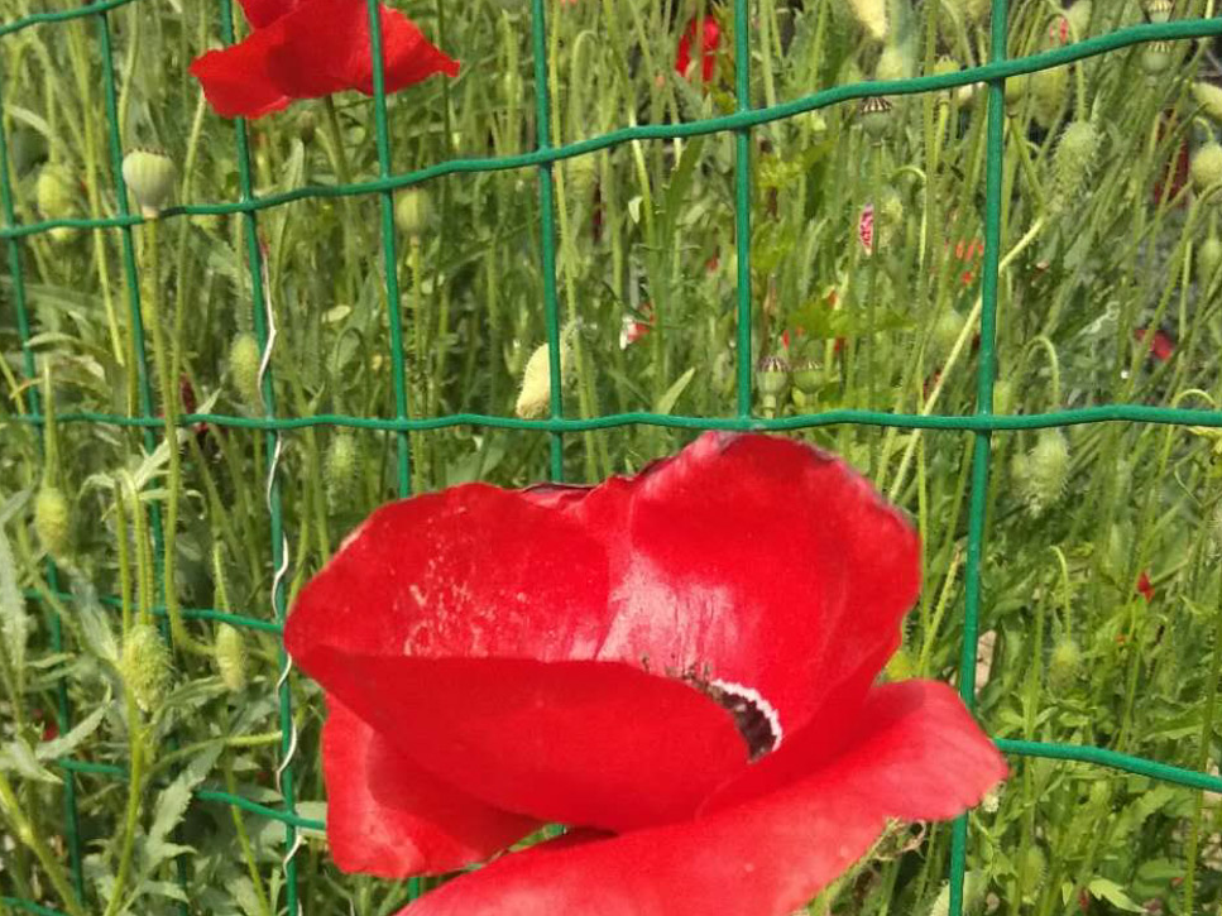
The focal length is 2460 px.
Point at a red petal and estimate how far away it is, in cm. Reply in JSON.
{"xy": [664, 886], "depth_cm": 30.2}
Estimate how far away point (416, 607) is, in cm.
34.1
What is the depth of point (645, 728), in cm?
30.9
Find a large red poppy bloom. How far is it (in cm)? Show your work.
Location: (616, 723)
Opposite edges: (338, 859), (918, 575)
Size in pixels = √((918 − 338)² + (859 − 575)²) = 646 px
Physical size ≈ 8.4 cm
Depth = focal length × physical size ÷ size in pixels = 2460 × 8.4 ÷ 646 = 32.0 cm
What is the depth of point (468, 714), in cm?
31.2
